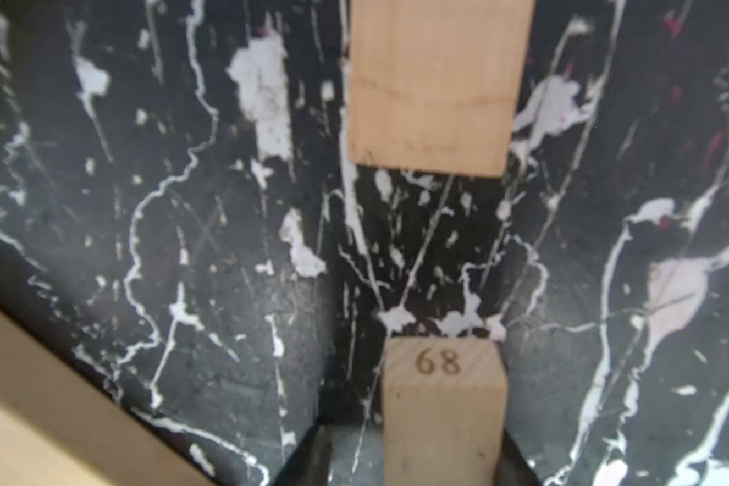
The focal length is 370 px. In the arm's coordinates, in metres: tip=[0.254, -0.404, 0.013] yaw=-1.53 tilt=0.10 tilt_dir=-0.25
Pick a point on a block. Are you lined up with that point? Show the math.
Block: pixel (442, 376)
Where the gripper would land: (412, 447)
Gap right in the picture ≈ 0.005 m
Gap up in the picture ≈ 0.031 m
Picture right, in the arm's axes = (cos(yaw), sin(yaw)) = (cos(-1.53), sin(-1.53)) = (0.041, -0.999)
Picture up, in the arm's axes = (-sin(yaw), cos(yaw)) = (0.999, 0.041)
Move = gap right × picture right + gap up × picture up = 0.005 × (0.041, -0.999) + 0.031 × (0.999, 0.041) = (0.031, -0.004) m
New position = tip + move = (0.254, -0.404) + (0.031, -0.004) = (0.285, -0.408) m
Distance to move = √(0.031² + (-0.004)²) = 0.031 m
Lined up (within 0.02 m)? 0.031 ≥ 0.02, so no
